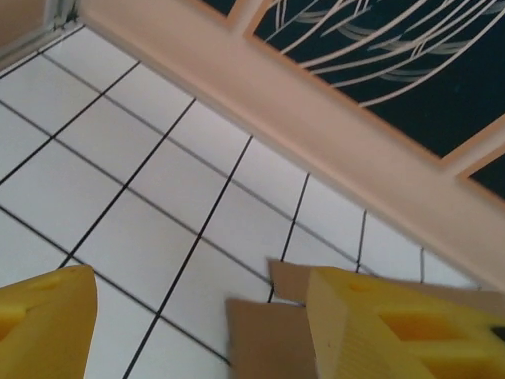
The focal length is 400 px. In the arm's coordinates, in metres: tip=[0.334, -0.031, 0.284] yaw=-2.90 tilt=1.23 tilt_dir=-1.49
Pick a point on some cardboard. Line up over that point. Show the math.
Cardboard: pixel (272, 344)
Where the gripper would land: below the image
Error right in the image ≈ 0.204 m
Error up in the image ≈ 0.075 m
Image right, in the arm's axes = (cos(yaw), sin(yaw)) = (cos(-2.90), sin(-2.90)) = (-0.971, -0.239)
Image up, in the arm's axes = (-sin(yaw), cos(yaw)) = (0.239, -0.971)
Move = error right * image right + error up * image up = 0.204 * (-0.971, -0.239) + 0.075 * (0.239, -0.971) = (-0.180, -0.122) m
New position = tip + move = (0.334, -0.031) + (-0.180, -0.122) = (0.154, -0.153) m
Distance to move = sqrt((-0.180)^2 + (-0.122)^2) = 0.217 m
Lined up before moving (within 0.02 m)? 0.217 >= 0.02, so no
